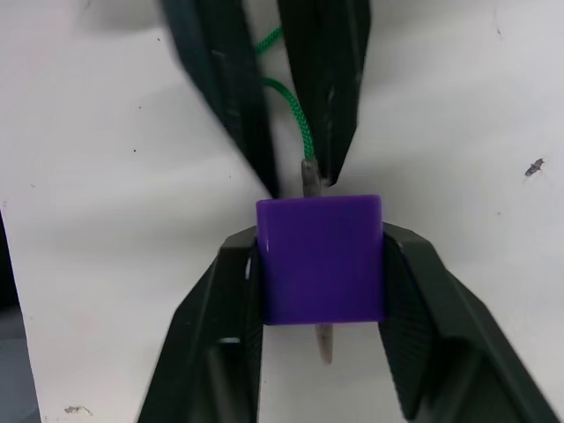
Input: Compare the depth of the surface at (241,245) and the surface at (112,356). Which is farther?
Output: the surface at (112,356)
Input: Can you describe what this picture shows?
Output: A purple block sits between dark gripper fingers above a scuffed white surface, with a green cord and dark, pointed shapes behind it.
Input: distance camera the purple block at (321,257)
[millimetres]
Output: approx. 77 mm
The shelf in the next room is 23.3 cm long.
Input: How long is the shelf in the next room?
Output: 23.3 cm
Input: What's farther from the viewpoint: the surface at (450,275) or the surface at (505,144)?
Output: the surface at (505,144)
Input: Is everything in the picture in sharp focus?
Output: No, some dark parts are blurry.
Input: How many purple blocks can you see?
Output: Just one.
